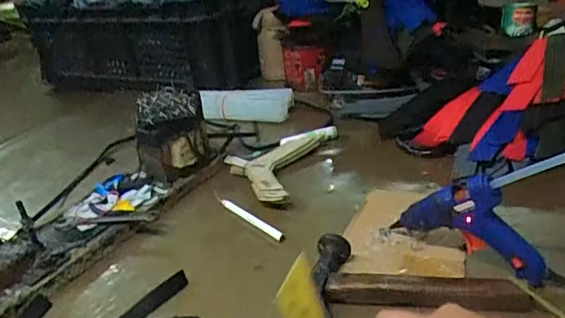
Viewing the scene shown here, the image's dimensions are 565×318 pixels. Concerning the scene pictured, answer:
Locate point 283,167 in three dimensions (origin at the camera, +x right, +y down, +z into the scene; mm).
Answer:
(1, 12, 702)

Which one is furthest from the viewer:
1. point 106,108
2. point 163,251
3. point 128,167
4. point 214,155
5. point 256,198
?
point 106,108

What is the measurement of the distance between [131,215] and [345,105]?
395 mm

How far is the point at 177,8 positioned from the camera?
940mm

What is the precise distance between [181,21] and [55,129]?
58.8 cm

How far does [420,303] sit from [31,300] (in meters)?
0.366

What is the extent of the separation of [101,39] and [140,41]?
0.304 ft

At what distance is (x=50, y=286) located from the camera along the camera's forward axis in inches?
20.24

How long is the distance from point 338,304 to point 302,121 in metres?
0.454

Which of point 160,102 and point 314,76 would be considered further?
point 314,76

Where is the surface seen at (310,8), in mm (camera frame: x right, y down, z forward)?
(53, -287, 985)

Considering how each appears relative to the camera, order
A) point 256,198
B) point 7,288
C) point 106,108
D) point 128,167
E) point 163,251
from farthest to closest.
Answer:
point 106,108, point 128,167, point 256,198, point 163,251, point 7,288

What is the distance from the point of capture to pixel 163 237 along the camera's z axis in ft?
1.938

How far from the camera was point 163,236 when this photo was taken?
590 millimetres

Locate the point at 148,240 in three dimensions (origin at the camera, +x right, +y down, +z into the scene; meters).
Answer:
(-0.152, 0.093, 0.585)

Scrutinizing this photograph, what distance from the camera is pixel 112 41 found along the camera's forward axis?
41.41 inches

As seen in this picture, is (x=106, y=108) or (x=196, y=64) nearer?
(x=196, y=64)

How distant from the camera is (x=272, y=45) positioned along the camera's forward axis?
1049 mm

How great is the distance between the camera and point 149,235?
1.948 ft

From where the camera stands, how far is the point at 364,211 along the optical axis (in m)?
0.581

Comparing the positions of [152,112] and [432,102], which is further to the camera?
[432,102]

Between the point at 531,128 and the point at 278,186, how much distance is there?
12.37 inches

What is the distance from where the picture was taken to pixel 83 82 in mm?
1164
